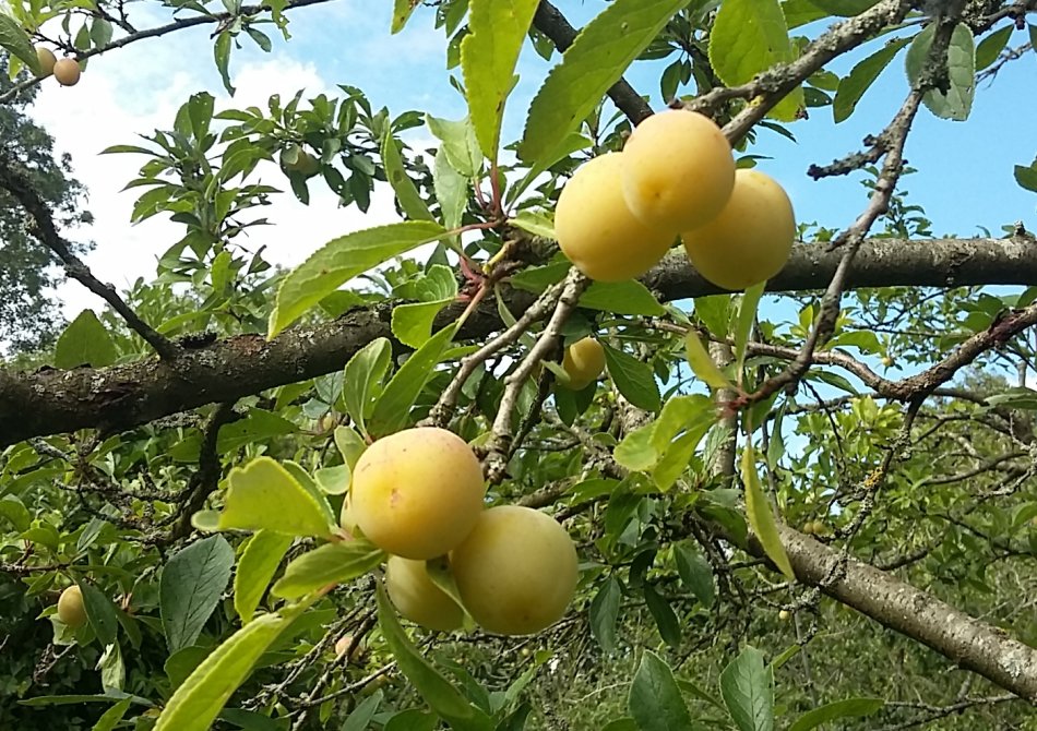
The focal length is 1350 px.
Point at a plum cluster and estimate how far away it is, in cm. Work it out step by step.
Pixel: (672, 206)
Opposite edges: (559, 198), (793, 217)
Apparent size = √((793 - 559)² + (217 - 198)²) = 235 px
Actual size ≈ 5.5 cm
Distance from the camera = focal length · actual size / apparent size = 1350 · 5.5 / 235 = 31.6 cm
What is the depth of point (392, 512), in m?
0.30
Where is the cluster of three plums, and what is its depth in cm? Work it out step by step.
Pixel: (457, 538)
Opposite edges: (359, 459), (558, 619)
Apparent size = √((558 - 359)² + (619 - 459)²) = 255 px
Actual size ≈ 5.9 cm
Distance from the camera = focal length · actual size / apparent size = 1350 · 5.9 / 255 = 31.2 cm
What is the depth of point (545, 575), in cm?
31.7
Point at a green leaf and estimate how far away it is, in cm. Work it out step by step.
Pixel: (345, 266)
Opposite edges: (271, 312), (434, 223)
Apparent size = √((434 - 271)² + (312 - 223)²) = 186 px
Actual size ≈ 4.7 cm
Distance from the camera = focal length · actual size / apparent size = 1350 · 4.7 / 186 = 34.1 cm
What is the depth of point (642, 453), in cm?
34.5
